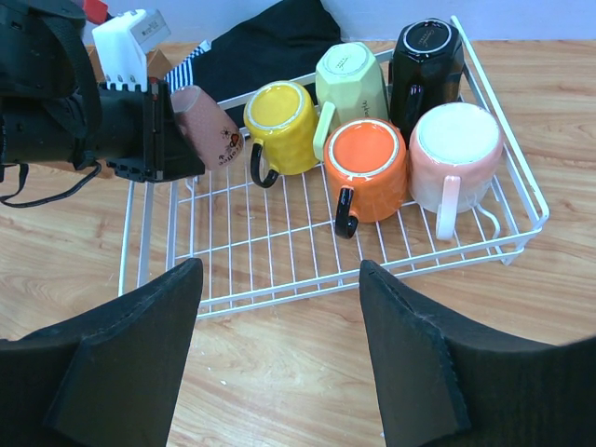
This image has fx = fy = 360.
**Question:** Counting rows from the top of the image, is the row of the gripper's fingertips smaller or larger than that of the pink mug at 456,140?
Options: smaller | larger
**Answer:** larger

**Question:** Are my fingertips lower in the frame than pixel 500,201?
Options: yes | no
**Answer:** yes

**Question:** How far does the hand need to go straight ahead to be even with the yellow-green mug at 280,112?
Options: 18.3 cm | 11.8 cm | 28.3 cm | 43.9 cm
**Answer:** 28.3 cm

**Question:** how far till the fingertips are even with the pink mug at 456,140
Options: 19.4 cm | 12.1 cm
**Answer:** 19.4 cm

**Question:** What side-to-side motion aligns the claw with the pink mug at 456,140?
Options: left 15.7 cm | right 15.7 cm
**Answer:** right 15.7 cm

